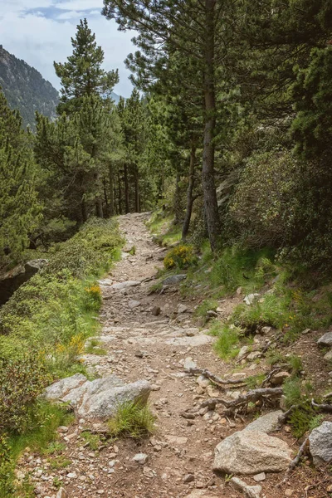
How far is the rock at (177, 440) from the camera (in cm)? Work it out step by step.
Edge pixels: (165, 438), (187, 440)
Real span ~ 29.5 cm
Span in the image = sqrt((187 - 165)**2 + (440 - 438)**2) = 22 px
Focal length ~ 350 px
Distance = focal length * real span / span in the image = 350 * 29.5 / 22 = 469.3 cm
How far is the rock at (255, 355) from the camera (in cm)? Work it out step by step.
Edge pixels: (246, 358), (262, 352)
Real span ~ 29.8 cm
Span in the image = sqrt((262 - 246)**2 + (358 - 352)**2) = 17 px
Distance = focal length * real span / span in the image = 350 * 29.8 / 17 = 613.5 cm
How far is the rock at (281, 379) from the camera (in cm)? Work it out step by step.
Edge pixels: (285, 371), (272, 385)
Real span ~ 27.8 cm
Span in the image = sqrt((285 - 272)**2 + (385 - 371)**2) = 19 px
Distance = focal length * real span / span in the image = 350 * 27.8 / 19 = 512.1 cm
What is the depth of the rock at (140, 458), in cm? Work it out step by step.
Edge pixels: (132, 458), (147, 458)
Real span ~ 18.1 cm
Span in the image = 147 - 132 = 15 px
Distance = focal length * real span / span in the image = 350 * 18.1 / 15 = 422.3 cm
